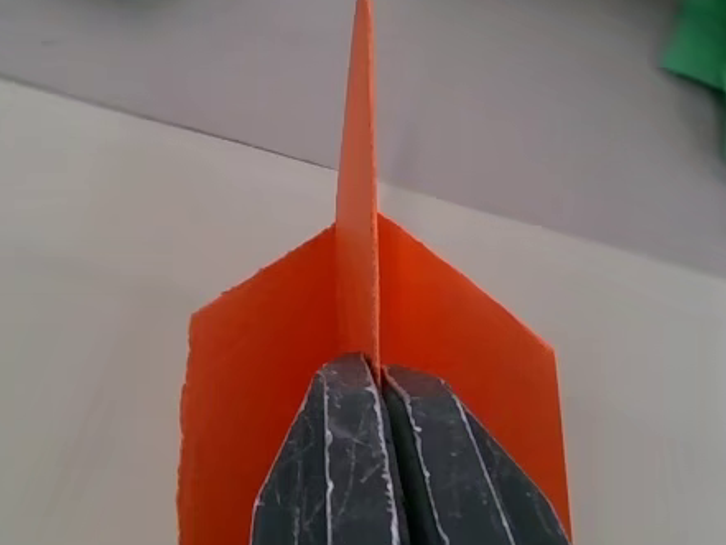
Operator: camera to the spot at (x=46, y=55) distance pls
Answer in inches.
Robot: 10 inches
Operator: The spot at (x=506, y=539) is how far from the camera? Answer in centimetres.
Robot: 6 centimetres
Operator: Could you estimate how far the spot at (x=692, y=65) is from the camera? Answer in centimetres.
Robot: 32 centimetres
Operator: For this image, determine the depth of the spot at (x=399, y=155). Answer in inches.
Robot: 10 inches
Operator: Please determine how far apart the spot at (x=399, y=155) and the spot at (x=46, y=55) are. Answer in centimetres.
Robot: 15 centimetres
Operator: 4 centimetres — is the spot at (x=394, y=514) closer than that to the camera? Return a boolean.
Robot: false
